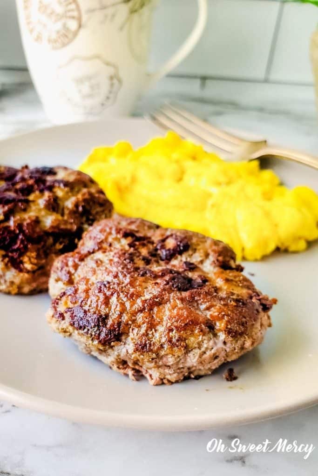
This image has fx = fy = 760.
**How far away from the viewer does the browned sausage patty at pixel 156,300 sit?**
Approximately 26.6cm.

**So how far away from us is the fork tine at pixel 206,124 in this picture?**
Approximately 38.3cm.

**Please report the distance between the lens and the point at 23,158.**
Approximately 35.7cm.

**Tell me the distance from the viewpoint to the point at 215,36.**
Approximately 46.3cm.

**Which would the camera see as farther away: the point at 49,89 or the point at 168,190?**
The point at 49,89.

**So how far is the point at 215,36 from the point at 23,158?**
Approximately 16.9cm.

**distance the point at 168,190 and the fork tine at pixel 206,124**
Approximately 5.9cm.

